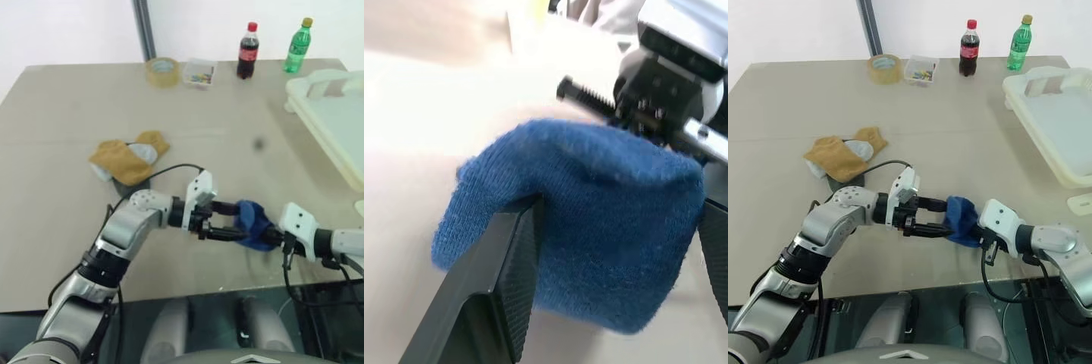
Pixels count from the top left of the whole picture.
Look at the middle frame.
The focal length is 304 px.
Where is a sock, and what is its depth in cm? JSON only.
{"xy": [591, 219], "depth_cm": 9.9}
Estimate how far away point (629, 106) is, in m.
0.166
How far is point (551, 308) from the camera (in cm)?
11.2
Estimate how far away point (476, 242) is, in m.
0.070
